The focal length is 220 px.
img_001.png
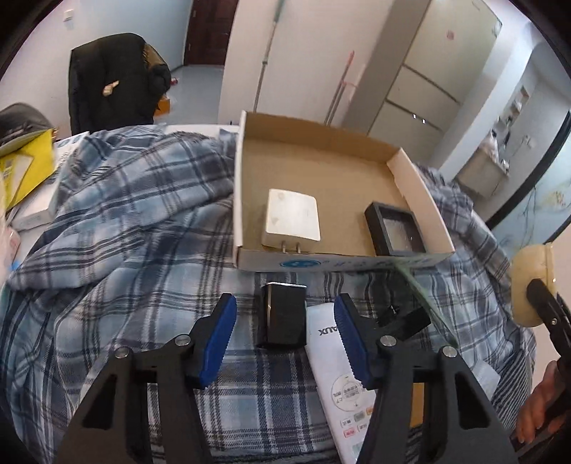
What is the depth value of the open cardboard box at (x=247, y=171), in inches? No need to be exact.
9

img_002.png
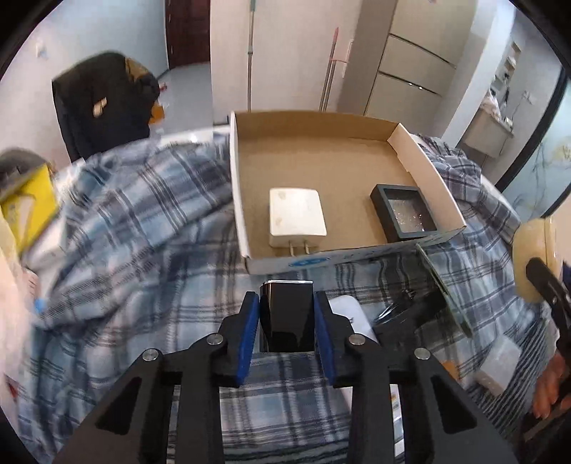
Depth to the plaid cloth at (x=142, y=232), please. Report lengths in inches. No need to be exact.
7

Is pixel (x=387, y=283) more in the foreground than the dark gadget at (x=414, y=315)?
No.

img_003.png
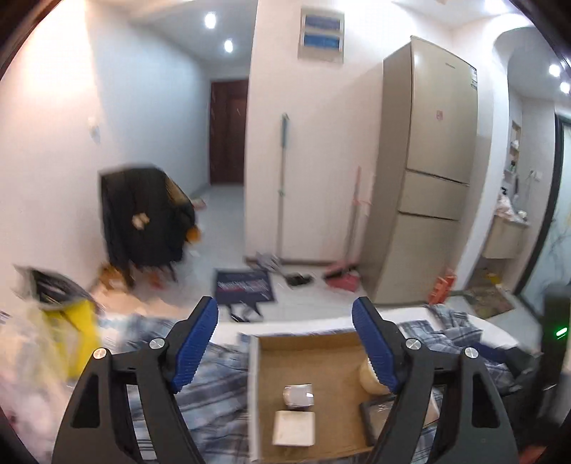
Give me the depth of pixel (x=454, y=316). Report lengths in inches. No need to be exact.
14

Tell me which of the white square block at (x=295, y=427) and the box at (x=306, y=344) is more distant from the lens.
box

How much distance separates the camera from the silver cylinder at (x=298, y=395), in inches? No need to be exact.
9

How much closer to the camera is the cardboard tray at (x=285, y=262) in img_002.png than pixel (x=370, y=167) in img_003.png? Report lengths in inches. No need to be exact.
51

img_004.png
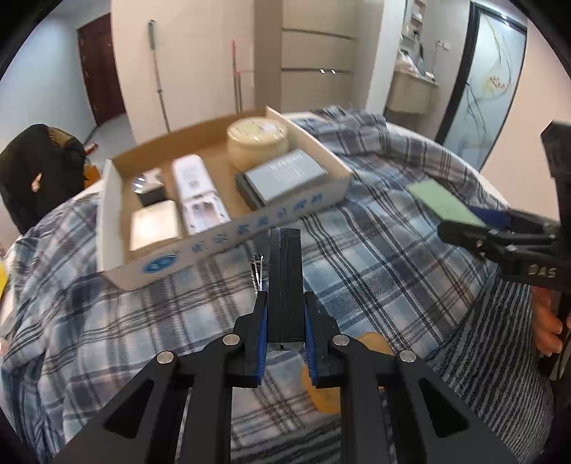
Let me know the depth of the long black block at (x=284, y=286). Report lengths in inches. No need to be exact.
4

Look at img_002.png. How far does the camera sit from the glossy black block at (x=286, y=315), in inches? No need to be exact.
4

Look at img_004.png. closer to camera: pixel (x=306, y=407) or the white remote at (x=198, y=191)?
pixel (x=306, y=407)

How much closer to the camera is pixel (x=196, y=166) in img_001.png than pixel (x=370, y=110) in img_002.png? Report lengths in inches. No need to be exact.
34

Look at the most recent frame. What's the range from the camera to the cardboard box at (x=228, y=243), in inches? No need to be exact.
7

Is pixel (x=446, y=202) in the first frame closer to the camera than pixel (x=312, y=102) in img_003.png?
Yes.

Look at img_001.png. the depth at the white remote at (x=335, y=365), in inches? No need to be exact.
5

